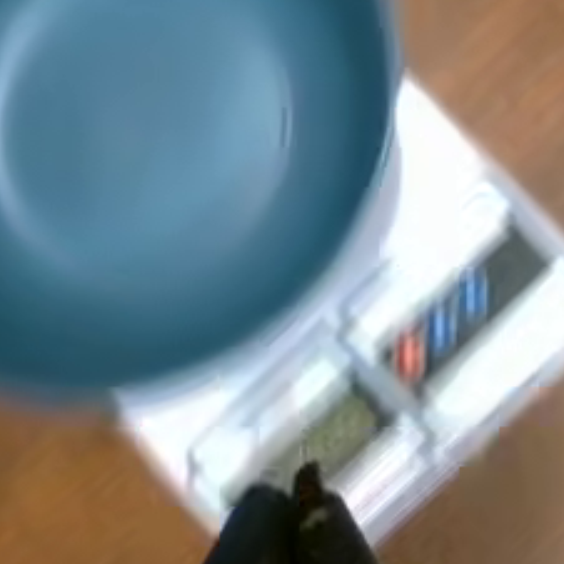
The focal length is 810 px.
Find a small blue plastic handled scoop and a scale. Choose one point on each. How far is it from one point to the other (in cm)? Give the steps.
Small blue plastic handled scoop: pixel (91, 61), depth ≈ 27.5 cm
Scale: pixel (452, 315), depth ≈ 27.3 cm
Offset across the image ≈ 15.0 cm
Depth offset = 27.5 − 27.3 = 0.2 cm
Straight-line distance = √(offset across the image² + depth offset²) = √(15.0² + 0.2²) = 15.0 cm
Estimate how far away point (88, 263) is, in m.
0.27
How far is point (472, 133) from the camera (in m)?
0.29
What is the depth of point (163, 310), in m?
0.26
